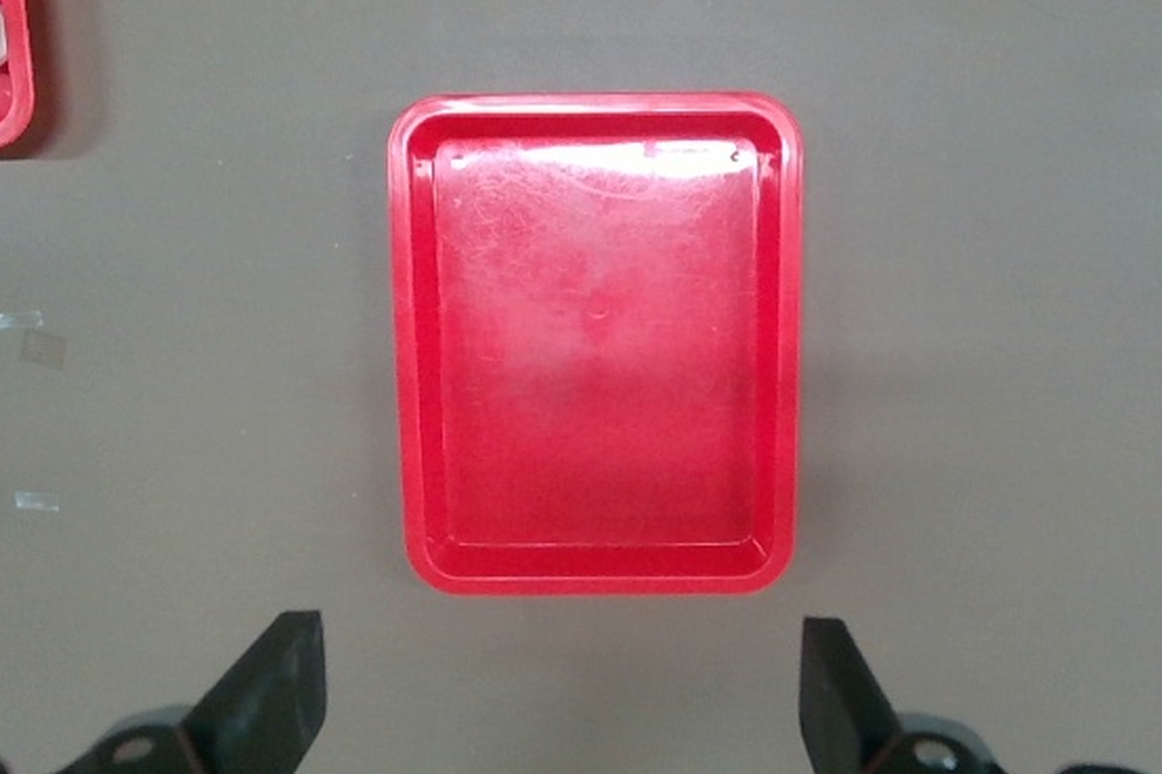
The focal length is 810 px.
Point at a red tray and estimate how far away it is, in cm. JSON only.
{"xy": [598, 246], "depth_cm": 55.0}
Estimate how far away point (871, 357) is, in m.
0.559
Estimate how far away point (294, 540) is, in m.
0.582
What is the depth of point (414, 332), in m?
0.530
